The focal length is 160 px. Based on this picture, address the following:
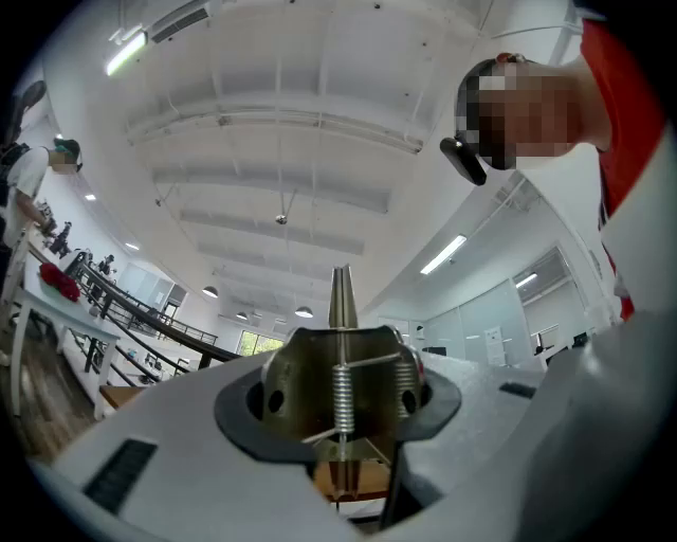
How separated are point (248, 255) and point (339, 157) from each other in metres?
4.055

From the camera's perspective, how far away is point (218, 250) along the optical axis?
14.919ft

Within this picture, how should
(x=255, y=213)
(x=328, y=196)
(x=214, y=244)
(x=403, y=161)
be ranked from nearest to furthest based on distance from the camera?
(x=403, y=161)
(x=328, y=196)
(x=255, y=213)
(x=214, y=244)

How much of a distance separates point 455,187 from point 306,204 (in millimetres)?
2570

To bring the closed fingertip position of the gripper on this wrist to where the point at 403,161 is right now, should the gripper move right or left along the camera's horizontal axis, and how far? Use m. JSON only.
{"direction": "right", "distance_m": 0.934}

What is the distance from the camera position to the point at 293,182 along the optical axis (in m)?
2.551

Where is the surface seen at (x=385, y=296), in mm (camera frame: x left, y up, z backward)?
(-775, -446, -2518)

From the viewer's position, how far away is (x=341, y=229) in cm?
348.8

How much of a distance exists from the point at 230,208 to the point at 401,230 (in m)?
3.693

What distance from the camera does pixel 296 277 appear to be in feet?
16.969

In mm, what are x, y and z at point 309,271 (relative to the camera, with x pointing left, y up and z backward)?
(897, -60, -4950)

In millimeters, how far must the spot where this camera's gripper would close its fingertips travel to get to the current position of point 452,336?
4009

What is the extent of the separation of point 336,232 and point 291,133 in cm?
217.7

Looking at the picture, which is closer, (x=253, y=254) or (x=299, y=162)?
(x=299, y=162)

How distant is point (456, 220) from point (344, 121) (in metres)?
1.675

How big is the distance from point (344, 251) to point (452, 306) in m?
2.859

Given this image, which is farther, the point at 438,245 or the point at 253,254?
the point at 253,254

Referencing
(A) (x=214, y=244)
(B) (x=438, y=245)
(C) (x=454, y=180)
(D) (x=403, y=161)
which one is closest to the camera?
(C) (x=454, y=180)

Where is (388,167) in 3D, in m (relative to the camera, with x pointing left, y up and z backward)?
(-0.765, 1.538, -2.109)

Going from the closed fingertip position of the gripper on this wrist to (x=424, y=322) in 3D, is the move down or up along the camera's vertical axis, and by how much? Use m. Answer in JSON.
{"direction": "down", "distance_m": 1.399}

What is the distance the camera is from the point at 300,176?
243.7 centimetres

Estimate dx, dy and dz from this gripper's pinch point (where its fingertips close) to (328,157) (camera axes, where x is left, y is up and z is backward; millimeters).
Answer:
(150, 1737, -1986)

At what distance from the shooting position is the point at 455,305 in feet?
9.952

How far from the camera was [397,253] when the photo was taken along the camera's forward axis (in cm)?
203.6

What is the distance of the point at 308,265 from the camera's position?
469.7 cm

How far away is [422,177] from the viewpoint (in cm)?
159.7

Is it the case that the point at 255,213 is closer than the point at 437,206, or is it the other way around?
the point at 437,206
